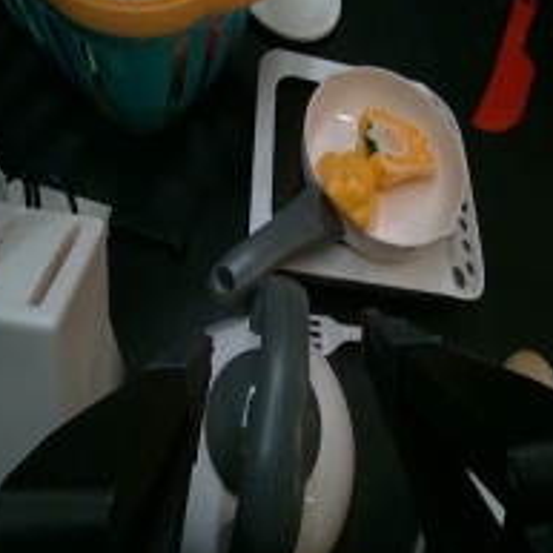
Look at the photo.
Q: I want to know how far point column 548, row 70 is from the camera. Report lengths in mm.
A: around 491 mm
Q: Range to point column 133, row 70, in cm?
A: around 29.8 cm
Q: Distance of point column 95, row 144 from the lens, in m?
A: around 0.355 m
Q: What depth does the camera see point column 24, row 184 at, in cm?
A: around 32.1 cm
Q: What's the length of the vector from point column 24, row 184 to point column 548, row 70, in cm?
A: around 52.8 cm
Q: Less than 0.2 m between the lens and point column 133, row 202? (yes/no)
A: no
